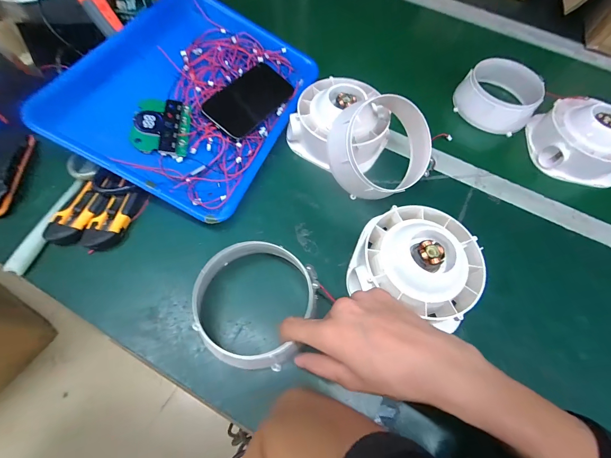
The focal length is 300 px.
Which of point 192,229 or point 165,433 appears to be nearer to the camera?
point 192,229

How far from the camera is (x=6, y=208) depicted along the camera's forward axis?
1.180 ft

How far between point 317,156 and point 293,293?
20.0cm

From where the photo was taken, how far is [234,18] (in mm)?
481

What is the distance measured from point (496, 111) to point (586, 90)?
13.03 inches

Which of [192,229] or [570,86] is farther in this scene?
[570,86]

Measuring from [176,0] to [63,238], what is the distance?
14.84 inches

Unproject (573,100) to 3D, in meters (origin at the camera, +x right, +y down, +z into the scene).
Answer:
(0.420, -0.201, 0.469)

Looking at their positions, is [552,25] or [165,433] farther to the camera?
[165,433]

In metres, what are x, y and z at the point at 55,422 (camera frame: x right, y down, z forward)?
(-0.727, 0.564, 0.870)

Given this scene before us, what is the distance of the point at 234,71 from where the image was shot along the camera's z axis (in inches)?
17.94

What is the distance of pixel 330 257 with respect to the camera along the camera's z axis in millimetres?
372

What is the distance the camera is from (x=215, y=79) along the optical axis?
0.441 metres

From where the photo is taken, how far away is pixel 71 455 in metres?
0.847

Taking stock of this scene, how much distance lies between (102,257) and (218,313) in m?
0.158

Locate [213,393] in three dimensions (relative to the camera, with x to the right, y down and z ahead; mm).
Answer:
(-90, 161, 293)

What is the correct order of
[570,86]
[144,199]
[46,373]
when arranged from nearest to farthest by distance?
[144,199], [570,86], [46,373]

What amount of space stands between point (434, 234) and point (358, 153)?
0.478 feet

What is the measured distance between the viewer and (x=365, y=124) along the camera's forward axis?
403 mm

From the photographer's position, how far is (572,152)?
0.432m

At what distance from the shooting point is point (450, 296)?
1.006ft

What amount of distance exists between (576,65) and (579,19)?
106mm

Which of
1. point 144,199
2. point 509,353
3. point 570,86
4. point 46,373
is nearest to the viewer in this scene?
point 509,353
